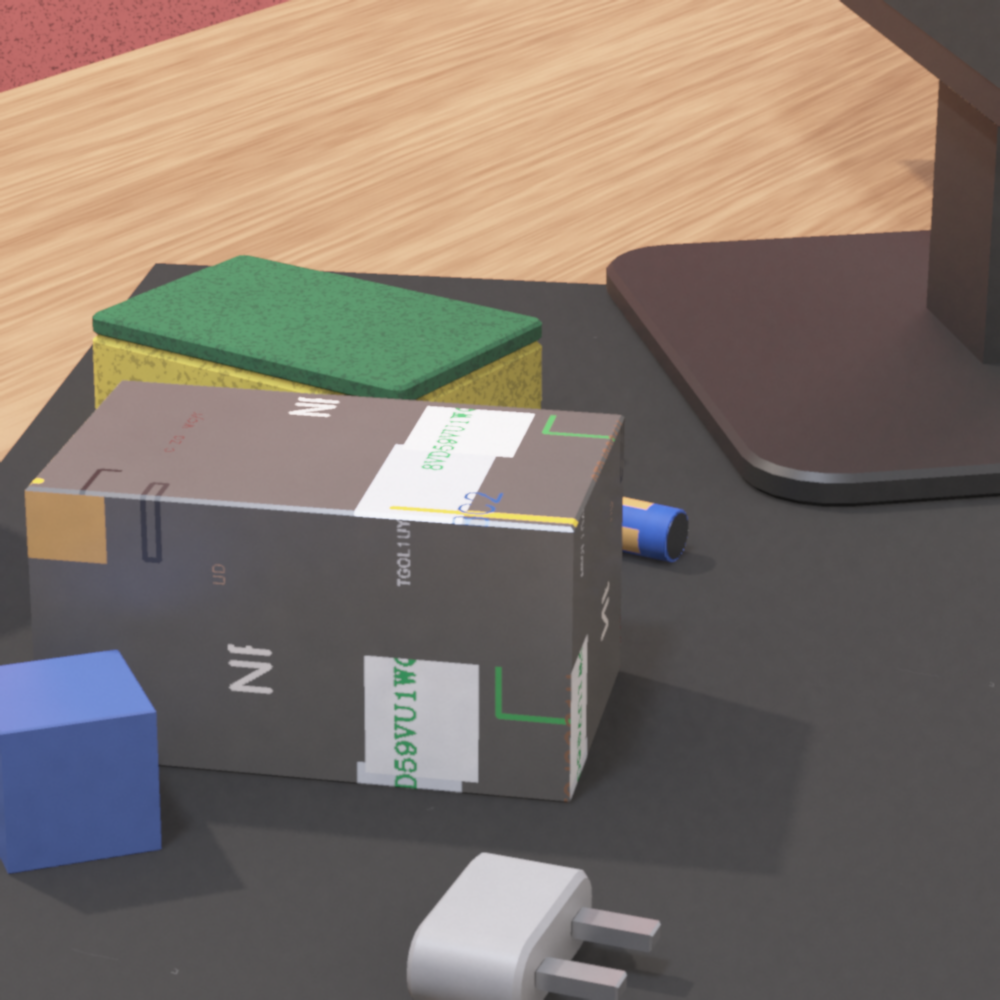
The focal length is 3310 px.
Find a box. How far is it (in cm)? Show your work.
Location: (342, 581)
Edge pixels: (29, 569), (620, 610)
Apparent size = √((620 − 29)² + (610 − 569)²) = 592 px
True size ≈ 14.4 cm
Depth = focal length × true size ÷ apparent size = 3310 × 14.4 ÷ 592 = 80.5 cm
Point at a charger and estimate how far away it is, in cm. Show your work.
Location: (519, 936)
Edge pixels: (419, 926), (659, 926)
Apparent size = 659 − 419 = 240 px
True size ≈ 5.1 cm
Depth = focal length × true size ÷ apparent size = 3310 × 5.1 ÷ 240 = 70.3 cm
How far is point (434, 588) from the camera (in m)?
0.735
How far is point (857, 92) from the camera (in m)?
1.343
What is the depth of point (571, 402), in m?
0.995
